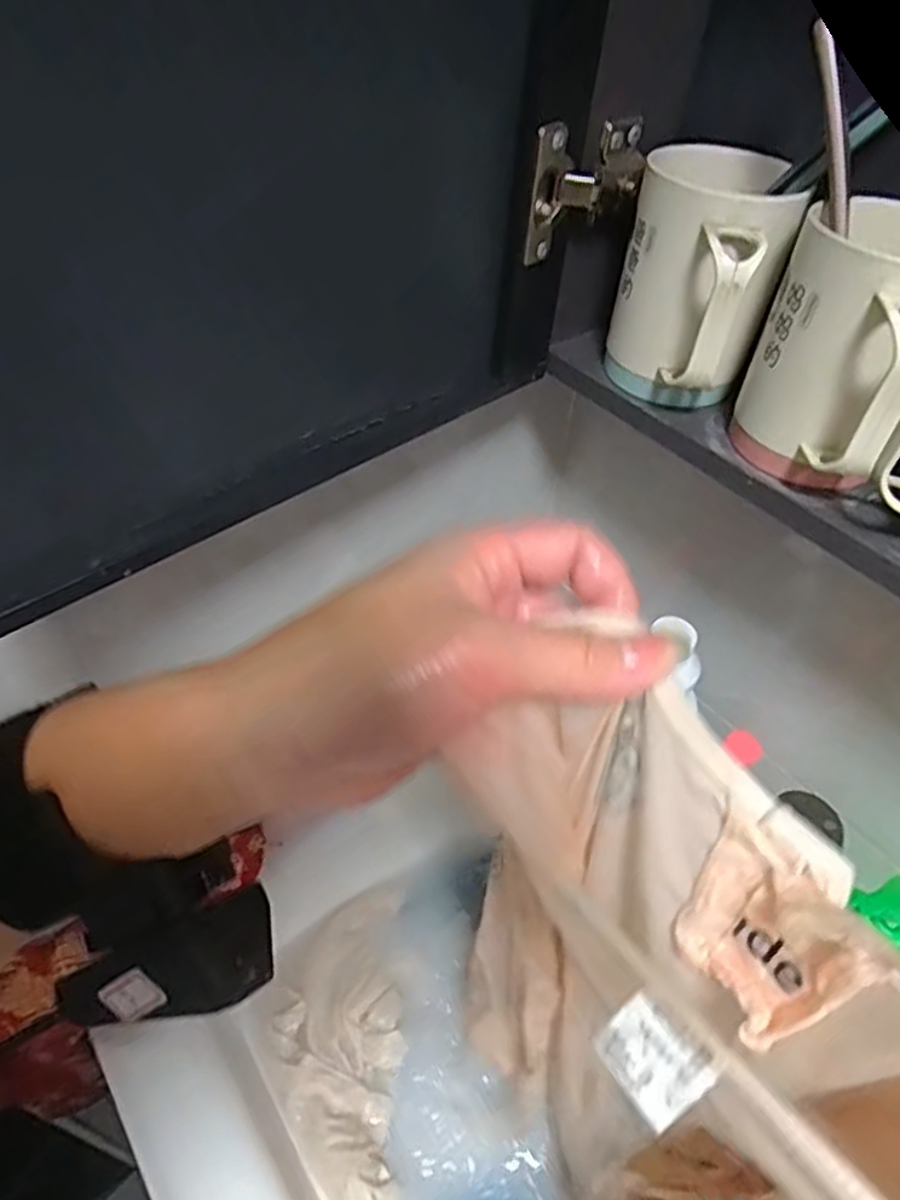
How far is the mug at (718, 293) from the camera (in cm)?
36.6
